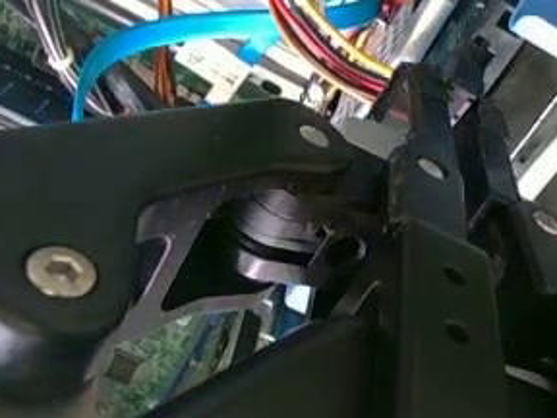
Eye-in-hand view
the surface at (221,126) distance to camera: 10.4 cm
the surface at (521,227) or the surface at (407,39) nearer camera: The surface at (521,227)
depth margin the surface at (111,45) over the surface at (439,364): 12.9 cm
